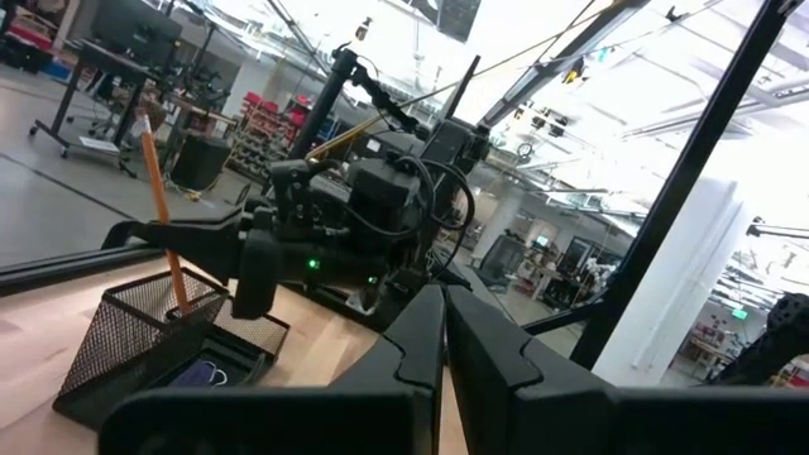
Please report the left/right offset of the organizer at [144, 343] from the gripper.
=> left: 22.5 cm
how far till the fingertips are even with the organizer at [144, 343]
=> roughly 18.2 cm
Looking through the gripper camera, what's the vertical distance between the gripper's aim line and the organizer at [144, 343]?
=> down: 14.3 cm
